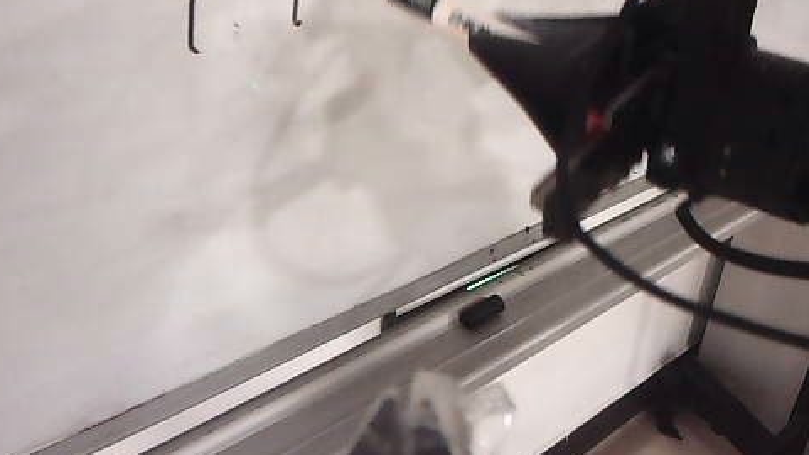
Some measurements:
In the left-right direction, the whiteboard at (149, 208) is displaced from the claw by 0.147 m left.
The whiteboard at (149, 208) lies ahead of the gripper tips, along the gripper axis, by 0.229 m.
